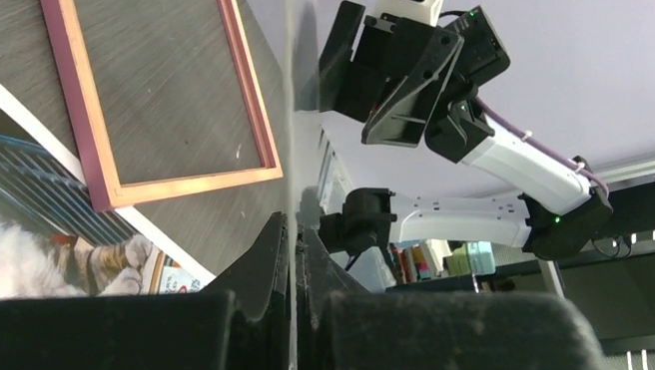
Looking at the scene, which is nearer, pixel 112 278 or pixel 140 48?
pixel 112 278

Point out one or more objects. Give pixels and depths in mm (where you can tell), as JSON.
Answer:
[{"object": "dark worktop", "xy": [161, 44], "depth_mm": 486}, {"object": "thin clear sheet", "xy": [290, 174]}]

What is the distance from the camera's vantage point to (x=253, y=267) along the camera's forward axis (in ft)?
0.32

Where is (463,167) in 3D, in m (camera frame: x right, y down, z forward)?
(0.298, -0.040, 0.964)

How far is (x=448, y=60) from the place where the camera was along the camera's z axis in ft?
1.19

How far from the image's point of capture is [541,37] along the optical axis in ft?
2.56

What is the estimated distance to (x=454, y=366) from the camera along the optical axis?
3.2cm

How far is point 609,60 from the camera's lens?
79.2 cm

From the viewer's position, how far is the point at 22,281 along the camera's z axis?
0.893 feet

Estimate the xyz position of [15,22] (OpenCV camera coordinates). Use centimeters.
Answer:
(-24.5, -12.7, 31.8)

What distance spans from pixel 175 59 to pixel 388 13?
0.860 ft

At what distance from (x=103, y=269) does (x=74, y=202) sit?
58 mm

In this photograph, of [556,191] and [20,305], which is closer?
[20,305]

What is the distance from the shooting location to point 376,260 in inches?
41.84

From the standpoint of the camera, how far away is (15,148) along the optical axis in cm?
28.9

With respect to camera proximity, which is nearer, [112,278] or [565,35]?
[112,278]

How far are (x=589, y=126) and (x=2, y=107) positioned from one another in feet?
3.10

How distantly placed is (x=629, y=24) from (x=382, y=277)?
70.7 centimetres
